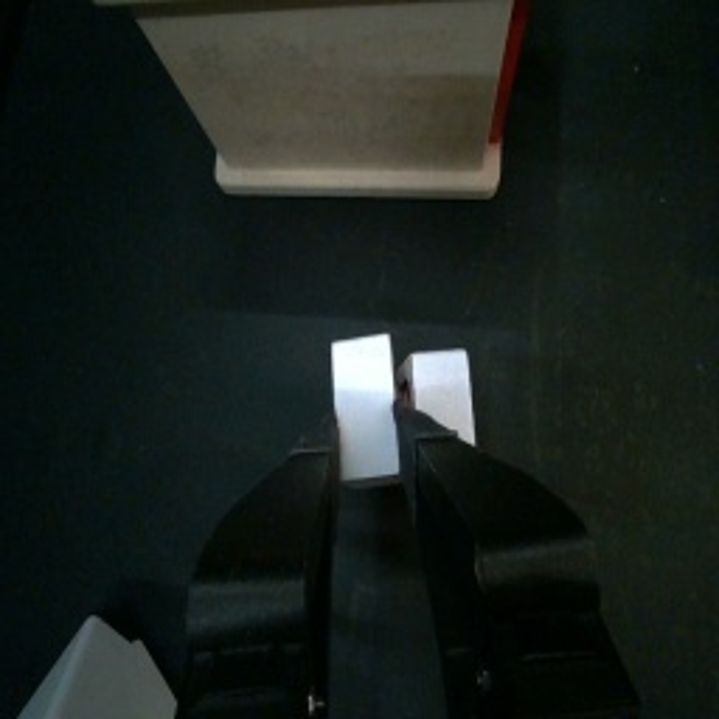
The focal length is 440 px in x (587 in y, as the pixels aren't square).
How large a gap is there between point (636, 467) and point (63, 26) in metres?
0.39

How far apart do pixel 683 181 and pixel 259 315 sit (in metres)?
0.21

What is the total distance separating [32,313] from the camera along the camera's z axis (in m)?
0.25

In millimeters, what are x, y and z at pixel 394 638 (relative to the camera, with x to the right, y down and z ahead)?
(15, 92, 194)

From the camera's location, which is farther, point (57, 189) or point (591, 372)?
point (57, 189)

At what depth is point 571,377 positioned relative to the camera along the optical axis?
20.1cm

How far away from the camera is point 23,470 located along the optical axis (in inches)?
9.35

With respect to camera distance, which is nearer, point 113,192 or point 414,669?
point 414,669

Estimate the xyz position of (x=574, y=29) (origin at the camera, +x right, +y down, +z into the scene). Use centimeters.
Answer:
(11.2, -13.2, 22.9)

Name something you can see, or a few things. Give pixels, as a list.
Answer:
- cream-white boxy drawer (344, 96)

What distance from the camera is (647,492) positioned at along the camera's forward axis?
187mm

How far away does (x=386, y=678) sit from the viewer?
0.19 meters

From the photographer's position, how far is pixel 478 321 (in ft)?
0.69

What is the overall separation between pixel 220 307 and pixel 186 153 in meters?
0.08

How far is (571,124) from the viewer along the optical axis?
0.724 ft

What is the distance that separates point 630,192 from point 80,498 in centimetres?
30.1

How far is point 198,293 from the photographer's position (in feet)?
0.78
